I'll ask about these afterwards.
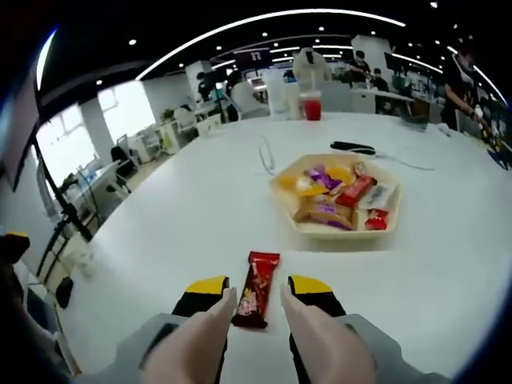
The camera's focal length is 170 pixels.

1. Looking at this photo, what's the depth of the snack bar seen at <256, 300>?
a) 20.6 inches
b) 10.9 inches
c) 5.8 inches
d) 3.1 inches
c) 5.8 inches
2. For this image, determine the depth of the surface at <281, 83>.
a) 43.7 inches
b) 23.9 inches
b) 23.9 inches
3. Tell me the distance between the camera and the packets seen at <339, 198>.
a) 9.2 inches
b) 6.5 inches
a) 9.2 inches
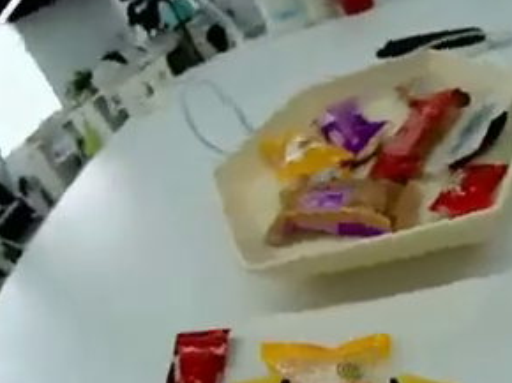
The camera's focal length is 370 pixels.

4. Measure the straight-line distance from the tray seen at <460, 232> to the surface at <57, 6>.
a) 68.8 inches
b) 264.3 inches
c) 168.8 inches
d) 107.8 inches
b) 264.3 inches
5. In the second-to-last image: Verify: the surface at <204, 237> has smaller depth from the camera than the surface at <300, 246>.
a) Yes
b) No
b) No
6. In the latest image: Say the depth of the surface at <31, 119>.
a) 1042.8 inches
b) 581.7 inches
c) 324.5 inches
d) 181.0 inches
d) 181.0 inches
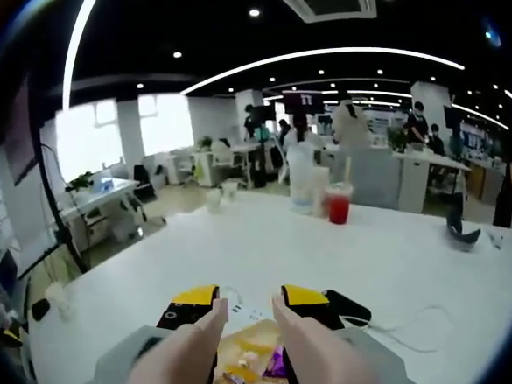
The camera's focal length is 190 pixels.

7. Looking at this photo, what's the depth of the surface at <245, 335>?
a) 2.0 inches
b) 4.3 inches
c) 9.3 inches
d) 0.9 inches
c) 9.3 inches
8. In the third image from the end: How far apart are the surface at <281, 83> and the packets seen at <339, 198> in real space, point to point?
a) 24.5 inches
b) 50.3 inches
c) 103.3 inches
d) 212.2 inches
a) 24.5 inches
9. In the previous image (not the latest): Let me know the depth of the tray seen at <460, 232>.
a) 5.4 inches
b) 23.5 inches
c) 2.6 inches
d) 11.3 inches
a) 5.4 inches
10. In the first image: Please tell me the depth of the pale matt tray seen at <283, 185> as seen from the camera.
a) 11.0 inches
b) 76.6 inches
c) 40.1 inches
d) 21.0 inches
a) 11.0 inches
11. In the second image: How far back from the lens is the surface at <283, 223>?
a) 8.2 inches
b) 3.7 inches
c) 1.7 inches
a) 8.2 inches
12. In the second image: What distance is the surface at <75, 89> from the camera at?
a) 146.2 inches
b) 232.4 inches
a) 146.2 inches
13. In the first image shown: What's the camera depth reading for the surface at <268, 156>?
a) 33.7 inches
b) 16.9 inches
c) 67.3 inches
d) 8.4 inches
b) 16.9 inches
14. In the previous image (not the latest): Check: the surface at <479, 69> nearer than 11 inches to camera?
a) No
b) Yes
b) Yes
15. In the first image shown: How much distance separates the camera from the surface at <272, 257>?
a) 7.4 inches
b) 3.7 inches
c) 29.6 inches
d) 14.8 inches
a) 7.4 inches
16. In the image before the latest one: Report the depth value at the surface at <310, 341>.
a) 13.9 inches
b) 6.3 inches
b) 6.3 inches
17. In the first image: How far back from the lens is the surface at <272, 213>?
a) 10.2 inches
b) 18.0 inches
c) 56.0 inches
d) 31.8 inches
a) 10.2 inches
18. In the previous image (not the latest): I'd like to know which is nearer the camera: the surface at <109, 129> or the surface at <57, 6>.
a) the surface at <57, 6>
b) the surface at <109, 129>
b) the surface at <109, 129>
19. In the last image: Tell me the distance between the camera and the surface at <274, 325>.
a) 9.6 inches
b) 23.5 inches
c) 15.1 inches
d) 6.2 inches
a) 9.6 inches
